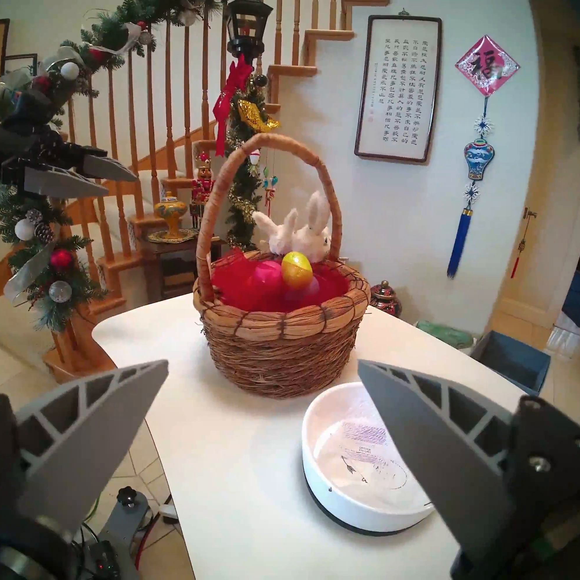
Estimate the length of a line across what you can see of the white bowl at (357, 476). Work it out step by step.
Actual span ≈ 12.5 cm
Edges: (314, 399), (391, 532)
Span in pixels = sqrt((391 - 314)^2 + (532 - 399)^2) = 154 px
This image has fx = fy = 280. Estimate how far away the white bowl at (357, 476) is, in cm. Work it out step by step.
Distance = focal length * actual span / span in pixels = 280 * 12.5 / 154 = 22.7 cm
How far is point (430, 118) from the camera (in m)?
1.194
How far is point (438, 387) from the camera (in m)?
0.076
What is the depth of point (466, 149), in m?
1.141
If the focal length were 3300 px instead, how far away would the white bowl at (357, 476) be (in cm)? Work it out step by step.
Distance = focal length * actual span / span in pixels = 3300 * 12.5 / 154 = 267.9 cm
